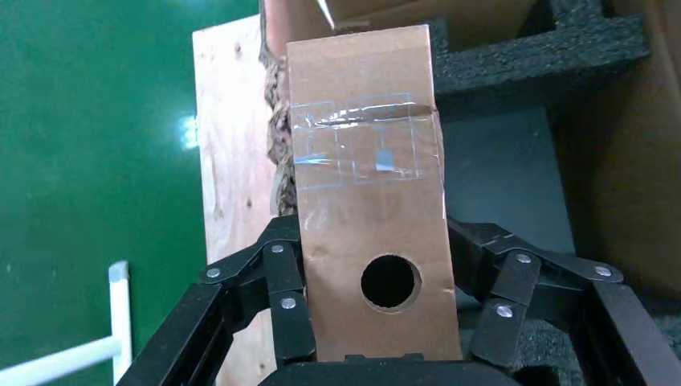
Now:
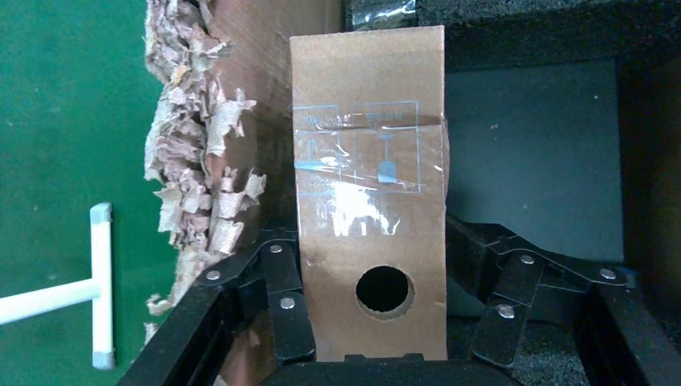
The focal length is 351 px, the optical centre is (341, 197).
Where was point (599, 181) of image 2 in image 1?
[547, 195]
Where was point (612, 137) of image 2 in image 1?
[550, 161]
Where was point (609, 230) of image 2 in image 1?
[561, 231]
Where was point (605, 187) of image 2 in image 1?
[552, 199]
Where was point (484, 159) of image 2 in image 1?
[460, 187]
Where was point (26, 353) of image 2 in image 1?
out of view
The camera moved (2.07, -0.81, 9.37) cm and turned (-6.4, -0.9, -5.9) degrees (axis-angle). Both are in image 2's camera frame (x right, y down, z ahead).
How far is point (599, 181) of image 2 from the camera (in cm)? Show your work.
Same point in image 1: (547, 195)
Lens distortion: small
Without the rotation = (547, 195) rotated by (6.4, 0.9, 5.9) degrees = (556, 177)
Disparity in x = 556 − 599 = -43 px
Pixels from centre = 556 − 341 = 215 px
Depth = (focal length × move right − pixels from centre × move ahead) / disparity = (351 × 2.07 − 215 × 9.37) / (-43) = (726.57 − 2014.55) / (-43) = -1287.98 / (-43) = 30.0 cm
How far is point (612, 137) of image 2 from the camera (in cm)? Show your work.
Same point in image 1: (550, 161)
Lens distortion: small
Without the rotation = (550, 161) rotated by (6.4, 0.9, 5.9) degrees = (565, 143)
Disparity in x = 565 − 612 = -47 px
Pixels from centre = 565 − 341 = 224 px
Depth = (focal length × move right − pixels from centre × move ahead) / disparity = (351 × 2.07 − 224 × 9.37) / (-47) = (726.57 − 2098.88) / (-47) = -1372.31 / (-47) = 29.2 cm
